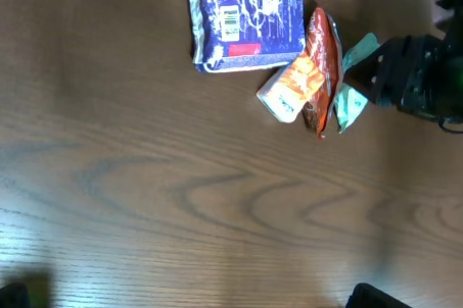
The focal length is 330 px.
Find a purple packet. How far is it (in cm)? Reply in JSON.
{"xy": [249, 34], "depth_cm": 34.8}
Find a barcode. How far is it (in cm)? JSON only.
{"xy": [229, 24], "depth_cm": 33.8}
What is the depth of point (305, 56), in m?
0.403
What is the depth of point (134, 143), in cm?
36.9
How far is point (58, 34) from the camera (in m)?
0.324
